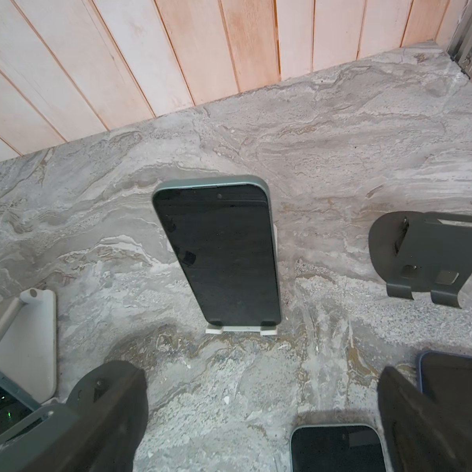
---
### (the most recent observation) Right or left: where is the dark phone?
right

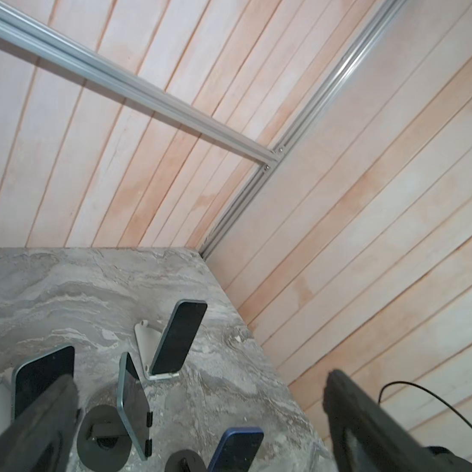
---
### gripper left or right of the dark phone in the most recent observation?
right

